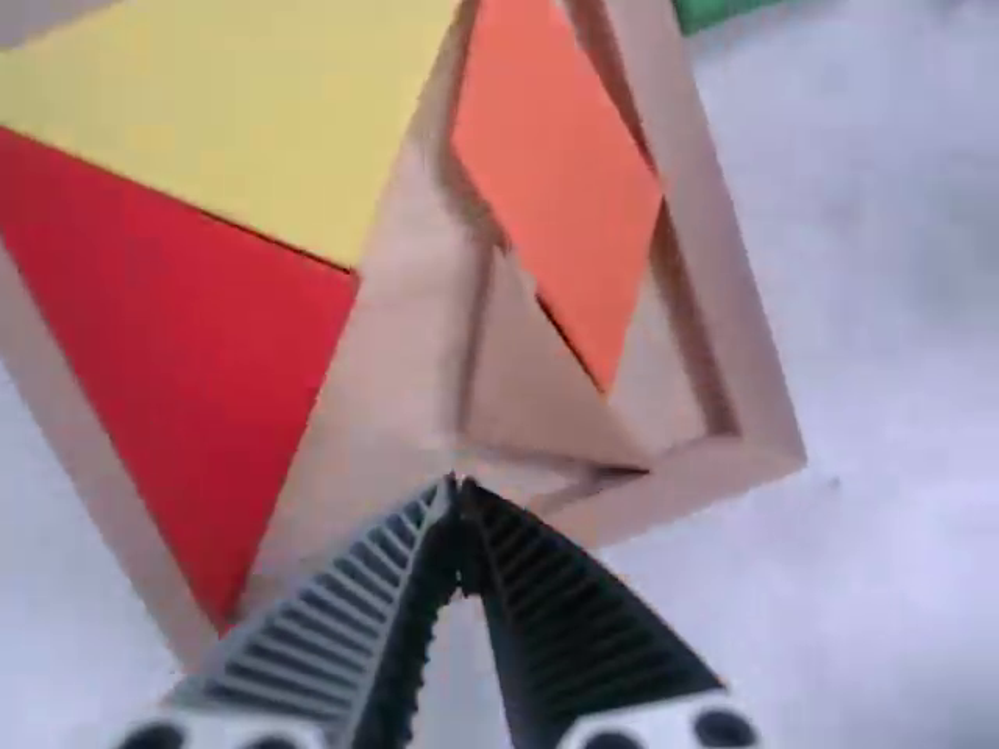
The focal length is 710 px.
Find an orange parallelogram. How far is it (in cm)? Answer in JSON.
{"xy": [562, 205], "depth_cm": 11.3}
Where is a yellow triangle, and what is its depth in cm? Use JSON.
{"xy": [236, 94], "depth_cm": 10.6}
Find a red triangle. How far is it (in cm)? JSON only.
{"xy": [174, 359], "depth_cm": 11.6}
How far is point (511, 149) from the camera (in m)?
0.110
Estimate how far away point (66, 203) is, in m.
0.108
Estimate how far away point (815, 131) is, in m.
0.115
